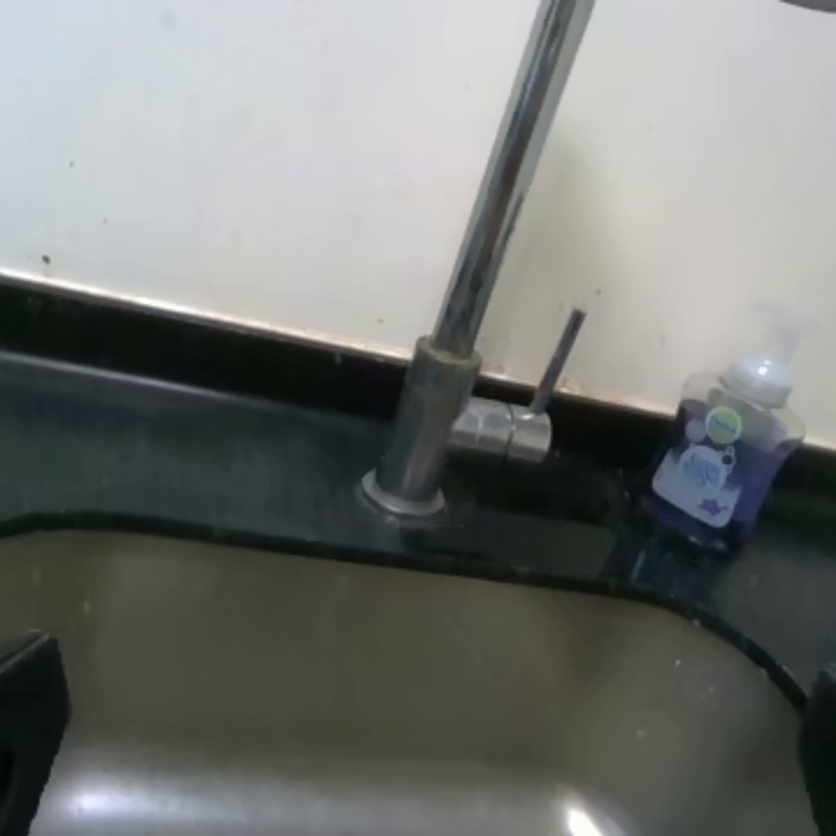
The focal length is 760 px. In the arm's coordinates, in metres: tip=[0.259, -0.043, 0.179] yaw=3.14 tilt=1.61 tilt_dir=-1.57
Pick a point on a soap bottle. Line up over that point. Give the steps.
Soap bottle: at (728, 467)
Going straight down, the gripper lands: below the image
Offset right in the image ≈ 0.213 m
Offset up in the image ≈ 0.342 m
Image right, in the arm's axes = (cos(yaw), sin(yaw)) = (cos(3.14), sin(3.14)) = (-1.000, 0.002)
Image up, in the arm's axes = (-sin(yaw), cos(yaw)) = (-0.002, -1.000)
Move = offset right × image right + offset up × image up = 0.213 × (-1.000, 0.002) + 0.342 × (-0.002, -1.000) = (-0.214, -0.342) m
Goal = tip + move = (0.259, -0.043) + (-0.214, -0.342) = (0.045, -0.385) m
Length of the move = √((-0.214)² + (-0.342)²) = 0.403 m
Lined up already (within 0.02 m)? 0.403 ≥ 0.02, so no
